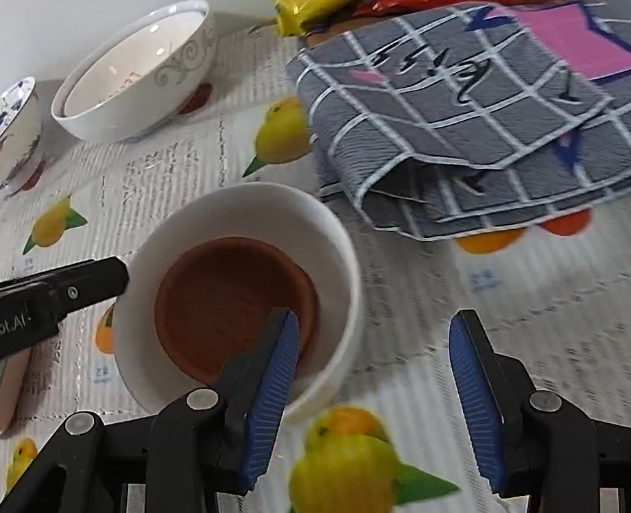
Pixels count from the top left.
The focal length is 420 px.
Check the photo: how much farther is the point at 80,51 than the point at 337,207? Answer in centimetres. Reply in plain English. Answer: 19.2 centimetres farther.
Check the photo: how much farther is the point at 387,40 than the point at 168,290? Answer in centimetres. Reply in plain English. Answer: 8.2 centimetres farther.
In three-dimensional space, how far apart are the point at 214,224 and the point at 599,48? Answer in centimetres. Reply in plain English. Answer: It's about 27.3 centimetres.
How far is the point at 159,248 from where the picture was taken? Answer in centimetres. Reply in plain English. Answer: 21.2 centimetres from the camera.
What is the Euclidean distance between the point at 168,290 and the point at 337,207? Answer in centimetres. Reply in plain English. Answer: ~11.9 centimetres
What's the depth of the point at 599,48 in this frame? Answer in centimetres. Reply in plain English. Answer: Depth: 21.4 centimetres.
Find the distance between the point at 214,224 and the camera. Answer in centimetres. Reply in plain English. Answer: The point at 214,224 sits about 21.8 centimetres away.
